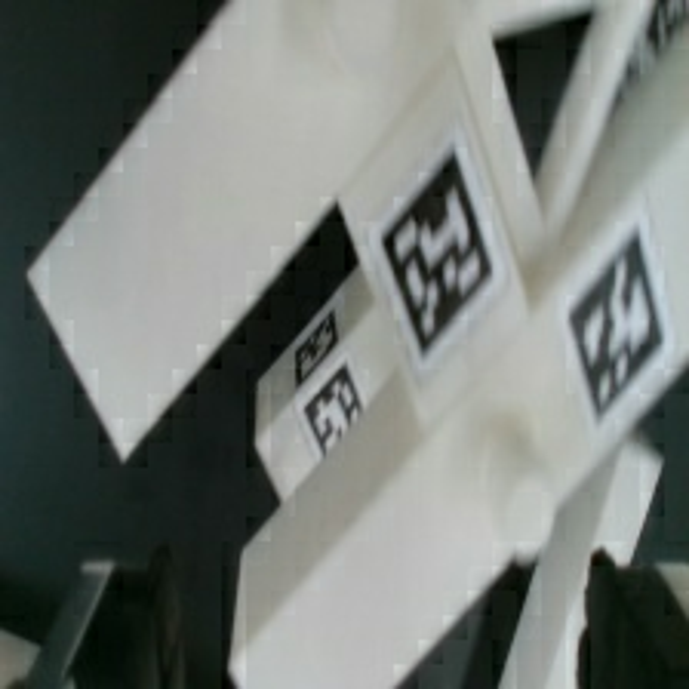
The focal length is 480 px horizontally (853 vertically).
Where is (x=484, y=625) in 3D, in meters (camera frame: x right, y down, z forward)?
(0.071, 0.085, 0.257)

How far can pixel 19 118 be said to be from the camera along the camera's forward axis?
0.19 m

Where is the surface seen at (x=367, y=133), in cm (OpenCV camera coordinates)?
(0.4, -2.6, 10.8)

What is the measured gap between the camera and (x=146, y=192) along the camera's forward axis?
105 mm

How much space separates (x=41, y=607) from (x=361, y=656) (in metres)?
0.18

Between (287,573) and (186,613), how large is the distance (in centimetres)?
13.1

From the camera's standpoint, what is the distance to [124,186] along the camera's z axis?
0.342 feet

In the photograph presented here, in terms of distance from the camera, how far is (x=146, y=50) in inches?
7.56

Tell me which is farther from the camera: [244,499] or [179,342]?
[244,499]

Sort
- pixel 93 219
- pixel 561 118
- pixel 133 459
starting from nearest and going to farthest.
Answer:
1. pixel 93 219
2. pixel 561 118
3. pixel 133 459

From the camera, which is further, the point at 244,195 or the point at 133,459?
the point at 133,459

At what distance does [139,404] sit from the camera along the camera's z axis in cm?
11.3

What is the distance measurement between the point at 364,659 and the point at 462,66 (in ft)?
0.30

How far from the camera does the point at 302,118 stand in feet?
0.35

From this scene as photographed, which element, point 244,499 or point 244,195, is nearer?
point 244,195

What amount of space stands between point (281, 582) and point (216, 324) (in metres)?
0.05

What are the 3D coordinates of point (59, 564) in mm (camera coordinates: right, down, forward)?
(-137, 60, 231)

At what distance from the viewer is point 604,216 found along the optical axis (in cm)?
11.8

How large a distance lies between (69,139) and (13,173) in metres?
0.02

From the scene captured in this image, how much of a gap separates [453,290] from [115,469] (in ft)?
0.57

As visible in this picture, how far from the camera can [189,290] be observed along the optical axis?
109 millimetres

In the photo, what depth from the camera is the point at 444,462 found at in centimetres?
12.5

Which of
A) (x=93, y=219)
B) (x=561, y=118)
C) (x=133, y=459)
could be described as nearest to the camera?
(x=93, y=219)
